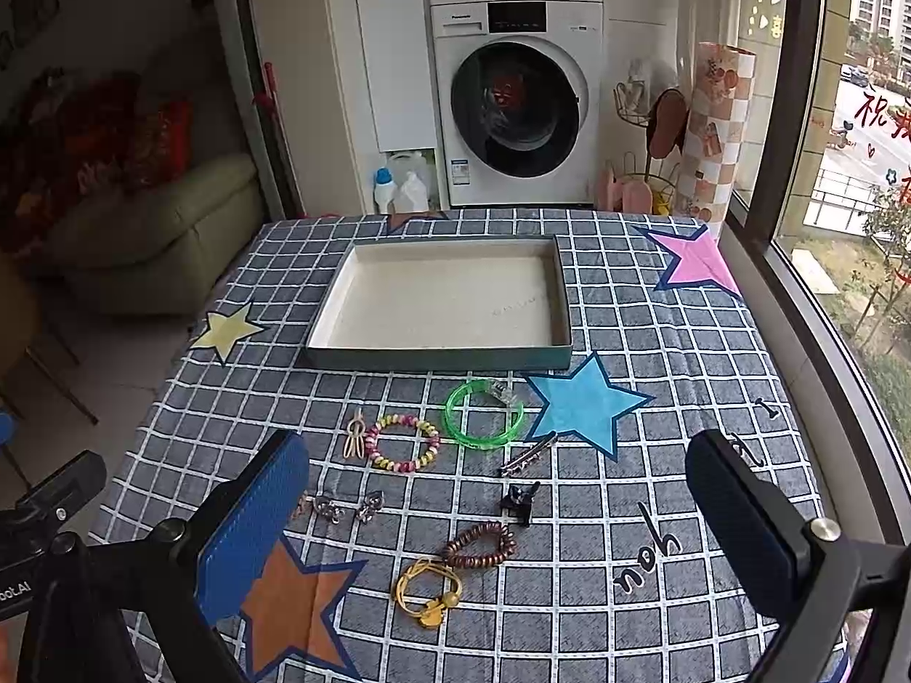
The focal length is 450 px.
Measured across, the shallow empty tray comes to 11.9 in.
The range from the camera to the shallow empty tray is 18.0 in.
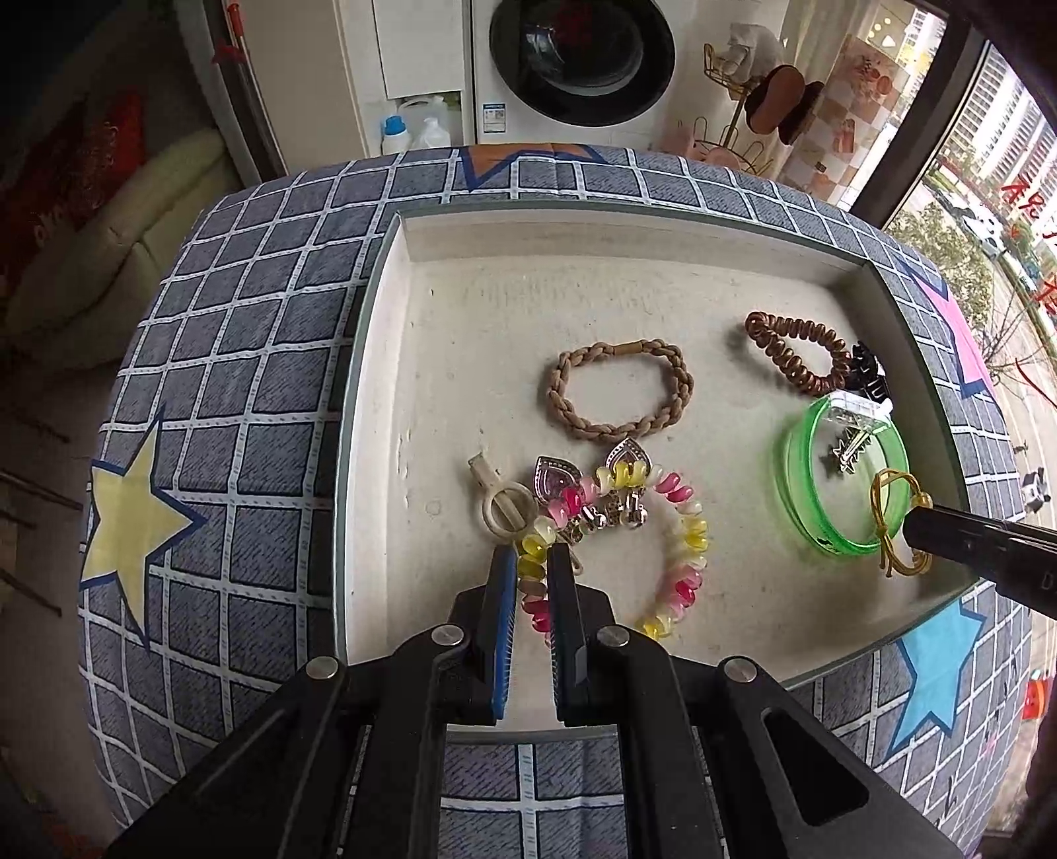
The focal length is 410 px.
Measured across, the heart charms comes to 0.6 in.
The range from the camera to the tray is 5.9 in.
